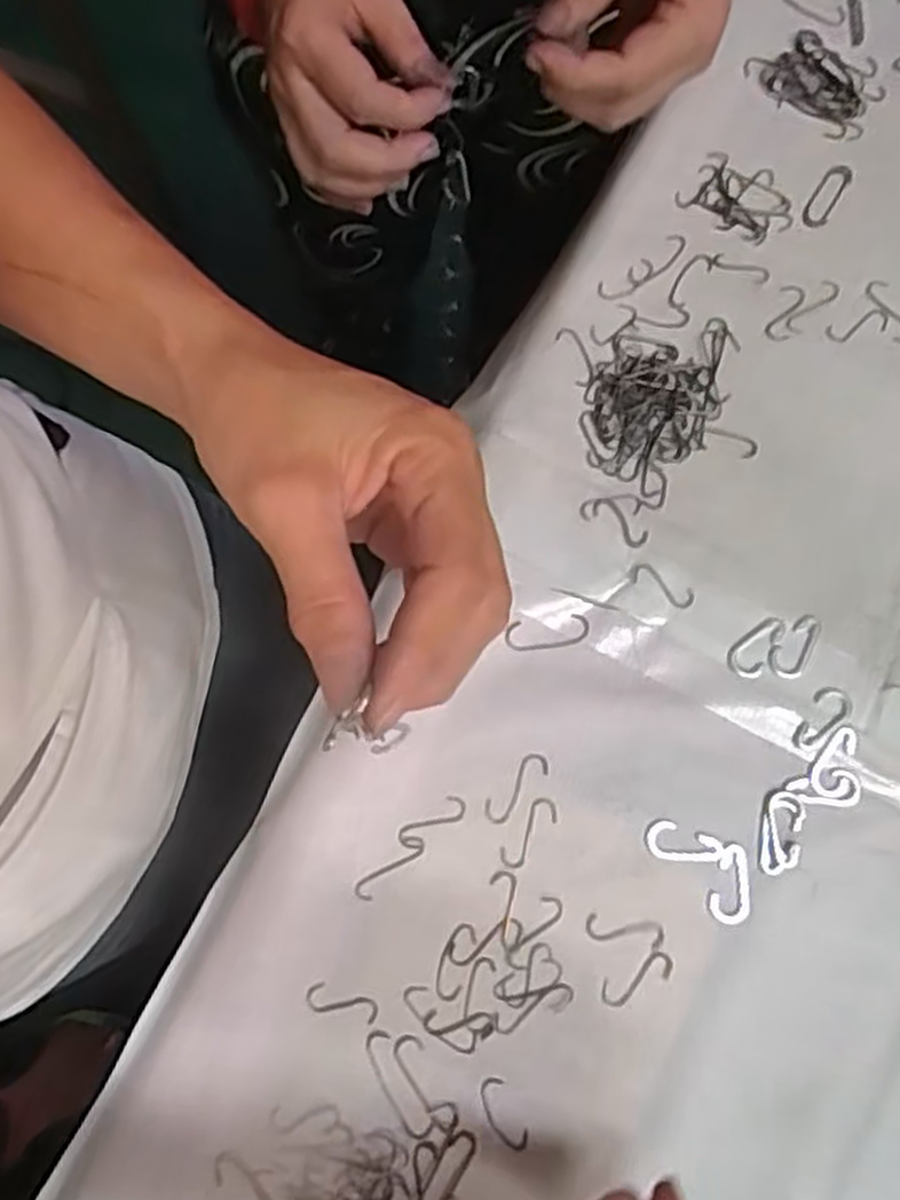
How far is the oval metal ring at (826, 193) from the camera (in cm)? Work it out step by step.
Edge pixels: (845, 165), (807, 227)
True span ≈ 4.1 cm
Span in the image = √((845 - 807)² + (227 - 165)²) = 73 px
Focal length ≈ 900 px
Distance = focal length · true span / span in the image = 900 · 4.1 / 73 = 50.5 cm
